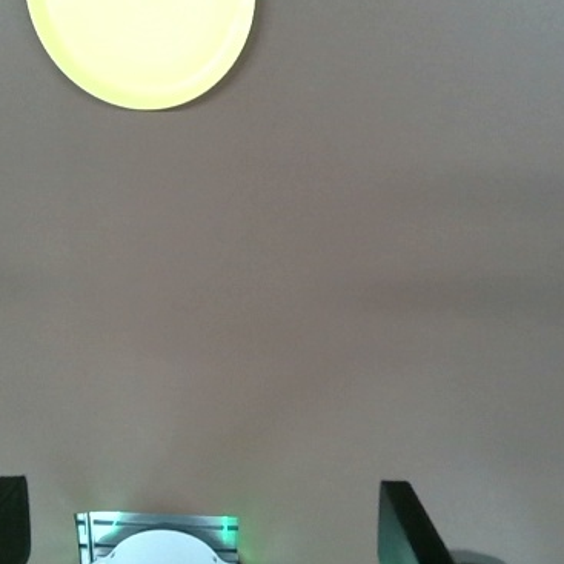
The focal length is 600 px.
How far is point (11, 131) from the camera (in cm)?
53.6
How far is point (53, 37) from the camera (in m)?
0.50
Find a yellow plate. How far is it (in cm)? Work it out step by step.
Pixel: (140, 3)
Opposite edges: (28, 9), (254, 9)
Apparent size = 254 - 28 = 226 px
True size ≈ 18.6 cm
Distance from the camera = focal length · true size / apparent size = 600 · 18.6 / 226 = 49.4 cm
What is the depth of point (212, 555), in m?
0.72
